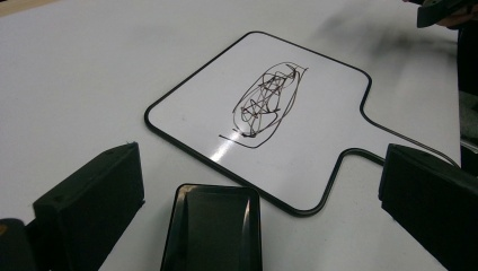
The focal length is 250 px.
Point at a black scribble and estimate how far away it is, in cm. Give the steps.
Pixel: (263, 107)
Edge pixels: (247, 90), (284, 117)
Size in pixels = sqrt((284 - 247)^2 + (117 - 90)^2) = 46 px
Actual size ≈ 4.6 cm
Distance = focal length * actual size / size in pixels = 250 * 4.6 / 46 = 25.0 cm
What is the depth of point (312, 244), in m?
0.157
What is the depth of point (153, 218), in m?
0.159
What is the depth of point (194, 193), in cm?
14.1
